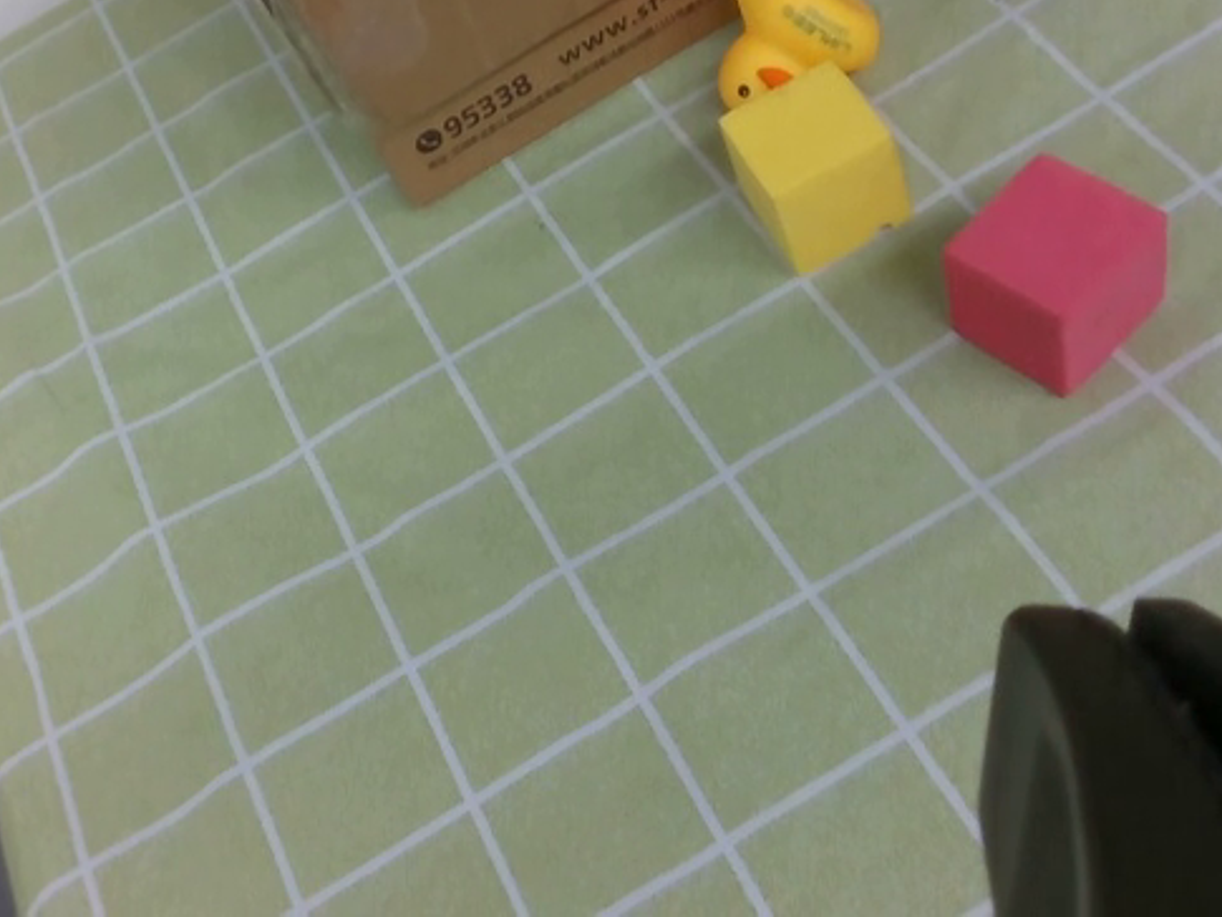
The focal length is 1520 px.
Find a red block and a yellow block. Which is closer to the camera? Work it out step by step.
Red block: at (1056, 273), depth: about 37.2 cm
Yellow block: at (815, 159), depth: about 41.3 cm
Compare the depths: 37.2 < 41.3
Closer to the camera: red block
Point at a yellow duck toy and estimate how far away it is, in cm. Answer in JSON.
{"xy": [805, 16], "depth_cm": 44.0}
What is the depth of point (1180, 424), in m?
0.38
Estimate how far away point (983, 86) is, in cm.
45.7
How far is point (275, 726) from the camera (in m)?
0.41
